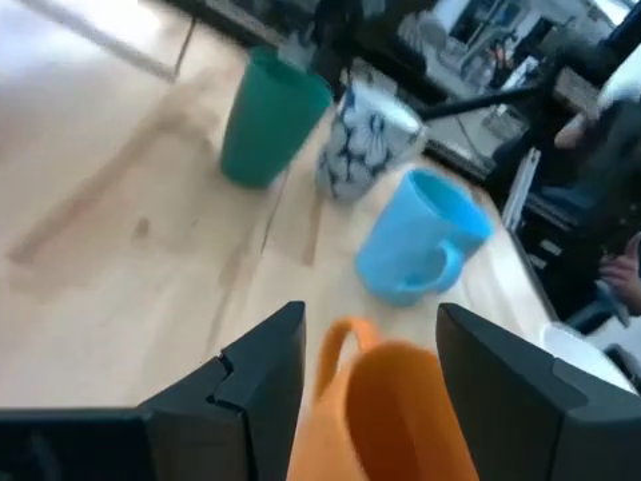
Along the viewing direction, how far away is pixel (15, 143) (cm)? 25.5
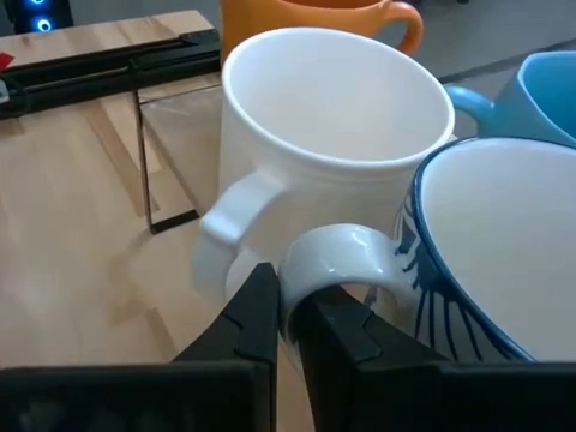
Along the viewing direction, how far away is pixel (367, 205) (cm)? 13.3
